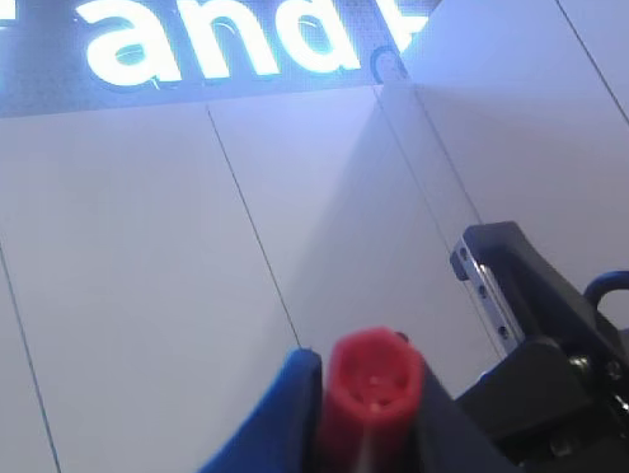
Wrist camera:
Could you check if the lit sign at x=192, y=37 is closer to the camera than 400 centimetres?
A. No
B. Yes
B
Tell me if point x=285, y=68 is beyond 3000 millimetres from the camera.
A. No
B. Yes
A
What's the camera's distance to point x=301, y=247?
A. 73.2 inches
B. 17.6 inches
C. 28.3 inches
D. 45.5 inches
D
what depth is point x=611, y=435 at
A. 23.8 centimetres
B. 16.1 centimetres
B
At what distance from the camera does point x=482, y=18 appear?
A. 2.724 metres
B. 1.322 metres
B
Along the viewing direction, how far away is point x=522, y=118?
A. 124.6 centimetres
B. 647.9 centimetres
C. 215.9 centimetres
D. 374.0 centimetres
A
